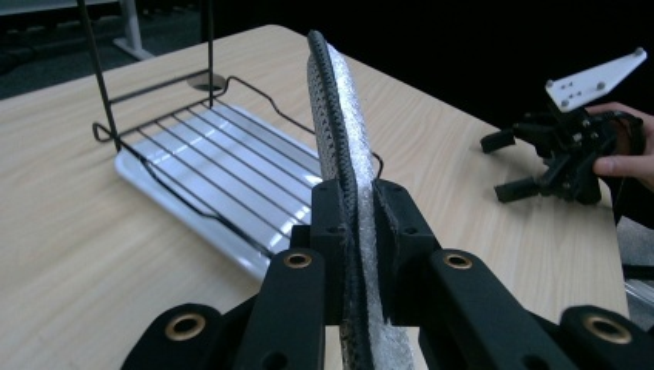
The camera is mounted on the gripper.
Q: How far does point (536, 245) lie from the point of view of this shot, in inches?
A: 13.6 inches
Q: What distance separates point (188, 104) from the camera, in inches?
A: 15.1 inches
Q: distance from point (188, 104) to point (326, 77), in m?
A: 0.295 meters
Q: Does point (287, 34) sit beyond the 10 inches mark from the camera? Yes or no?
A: Yes
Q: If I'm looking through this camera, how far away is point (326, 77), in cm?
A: 14.0 centimeters
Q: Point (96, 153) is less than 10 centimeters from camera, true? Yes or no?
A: No
